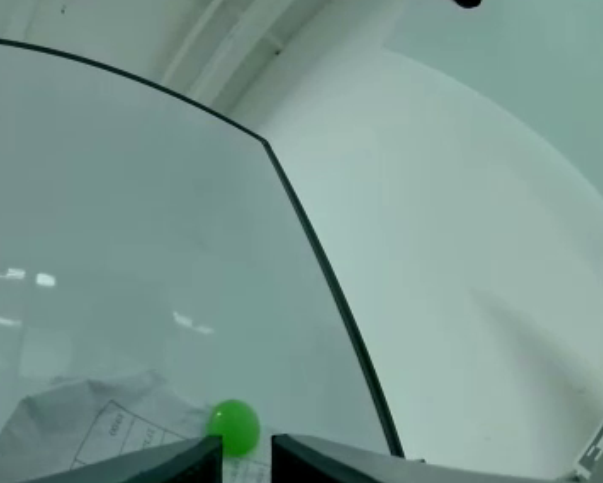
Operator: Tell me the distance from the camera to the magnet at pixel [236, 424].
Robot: 4.0 in.
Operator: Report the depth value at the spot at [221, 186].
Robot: 11.2 in.
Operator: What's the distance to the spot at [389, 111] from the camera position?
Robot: 38.4 in.
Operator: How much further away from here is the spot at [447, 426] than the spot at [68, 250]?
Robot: 15.8 in.
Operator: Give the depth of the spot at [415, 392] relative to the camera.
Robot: 23.6 in.
